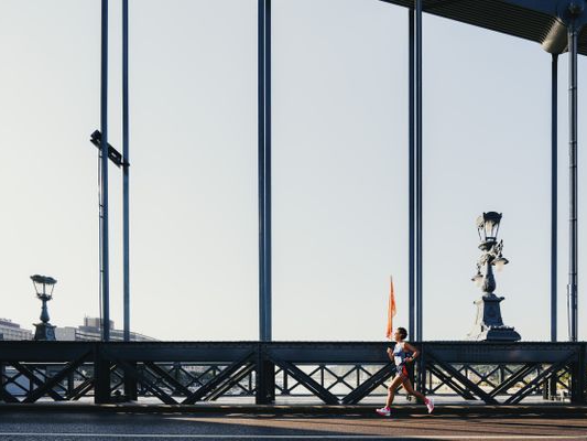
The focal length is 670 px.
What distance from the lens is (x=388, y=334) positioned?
1116 centimetres

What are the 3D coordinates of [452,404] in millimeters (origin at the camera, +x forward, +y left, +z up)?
(11108, -2633, -3043)

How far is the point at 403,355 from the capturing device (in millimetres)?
10173

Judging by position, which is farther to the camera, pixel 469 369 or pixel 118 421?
pixel 469 369

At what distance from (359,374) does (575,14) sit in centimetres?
885

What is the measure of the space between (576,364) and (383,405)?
344 centimetres

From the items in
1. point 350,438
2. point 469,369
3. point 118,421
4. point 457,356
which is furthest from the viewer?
point 469,369

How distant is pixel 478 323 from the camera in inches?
490

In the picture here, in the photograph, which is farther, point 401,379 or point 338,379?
point 338,379

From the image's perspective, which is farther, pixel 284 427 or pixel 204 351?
pixel 204 351

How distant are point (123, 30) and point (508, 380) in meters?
10.3

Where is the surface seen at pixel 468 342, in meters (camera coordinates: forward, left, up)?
(11.33, -2.97, -2.06)

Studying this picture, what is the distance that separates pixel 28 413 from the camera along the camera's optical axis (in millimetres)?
10533

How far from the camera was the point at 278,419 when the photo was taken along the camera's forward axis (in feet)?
32.5

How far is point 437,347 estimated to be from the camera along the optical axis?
11.4 m

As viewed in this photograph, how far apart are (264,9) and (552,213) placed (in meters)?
7.74

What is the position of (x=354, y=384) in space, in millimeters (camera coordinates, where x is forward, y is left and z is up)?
(13534, -1222, -3298)

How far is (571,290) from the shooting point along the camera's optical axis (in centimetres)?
1270

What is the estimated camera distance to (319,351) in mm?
11400

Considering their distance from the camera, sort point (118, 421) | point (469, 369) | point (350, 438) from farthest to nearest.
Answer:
point (469, 369) > point (118, 421) > point (350, 438)

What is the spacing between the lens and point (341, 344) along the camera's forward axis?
37.3 feet

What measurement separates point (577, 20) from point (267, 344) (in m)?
9.51

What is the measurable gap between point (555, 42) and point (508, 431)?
34.3 feet
